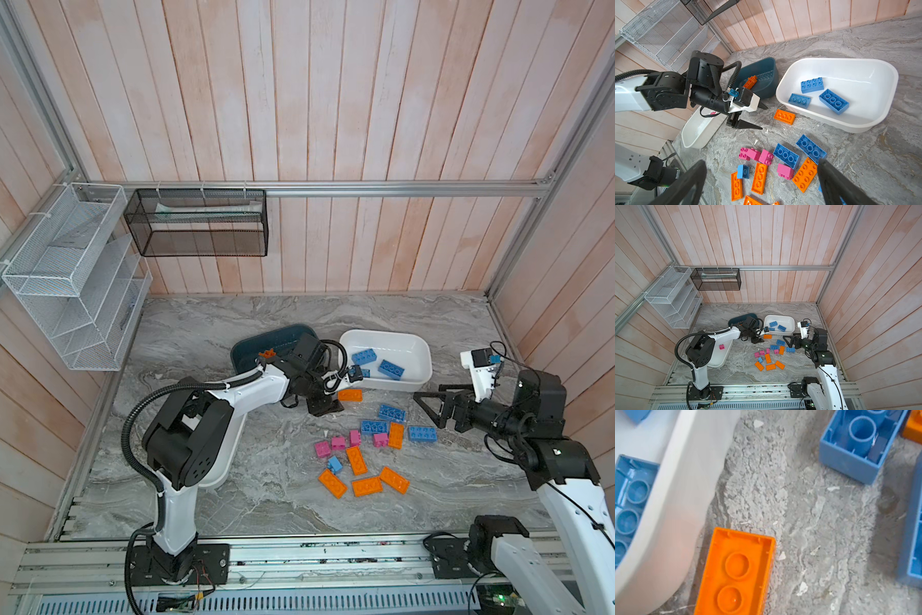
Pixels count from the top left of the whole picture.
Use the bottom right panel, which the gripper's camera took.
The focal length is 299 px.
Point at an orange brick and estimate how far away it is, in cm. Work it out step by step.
Position in the image: (729, 603)
Edge pixels: (698, 594), (763, 610)
Apparent size = sqrt((763 - 698)**2 + (610 - 594)**2) = 67 px
Real size ~ 3.3 cm
Depth = focal length * real size / apparent size = 299 * 3.3 / 67 = 14.7 cm
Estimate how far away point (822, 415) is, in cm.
17.5
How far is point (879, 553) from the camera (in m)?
0.155
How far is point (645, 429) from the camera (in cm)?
18.1
